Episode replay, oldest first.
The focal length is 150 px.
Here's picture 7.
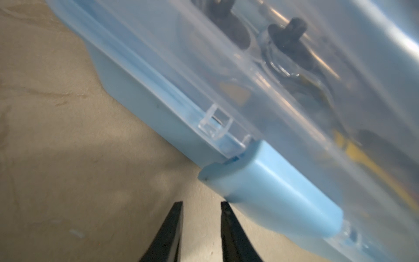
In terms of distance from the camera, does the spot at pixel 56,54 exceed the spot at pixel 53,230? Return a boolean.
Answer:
True
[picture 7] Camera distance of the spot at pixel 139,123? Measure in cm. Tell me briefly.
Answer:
The spot at pixel 139,123 sits about 12.5 cm away.
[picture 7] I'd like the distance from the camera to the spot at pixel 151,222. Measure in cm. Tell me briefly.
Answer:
10.9 cm.
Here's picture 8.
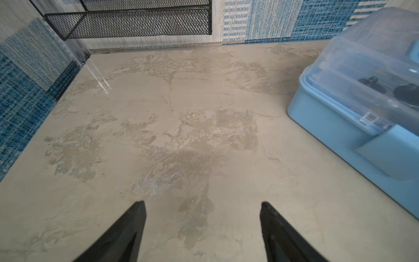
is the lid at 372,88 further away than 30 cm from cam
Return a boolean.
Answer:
False
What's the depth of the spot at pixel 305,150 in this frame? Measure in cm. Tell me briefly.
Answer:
It's roughly 23.3 cm from the lens.
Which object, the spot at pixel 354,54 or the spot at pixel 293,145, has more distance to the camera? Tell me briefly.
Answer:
I'd go with the spot at pixel 293,145.
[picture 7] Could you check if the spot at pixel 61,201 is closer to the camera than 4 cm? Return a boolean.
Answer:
False
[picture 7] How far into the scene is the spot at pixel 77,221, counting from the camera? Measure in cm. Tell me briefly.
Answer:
Roughly 9.4 cm from the viewpoint.
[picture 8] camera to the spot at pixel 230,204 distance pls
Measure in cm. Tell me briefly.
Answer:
The camera is 19.9 cm from the spot at pixel 230,204.
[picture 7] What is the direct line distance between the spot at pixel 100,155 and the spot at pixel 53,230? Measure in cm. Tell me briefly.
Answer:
The distance is about 4.6 cm.
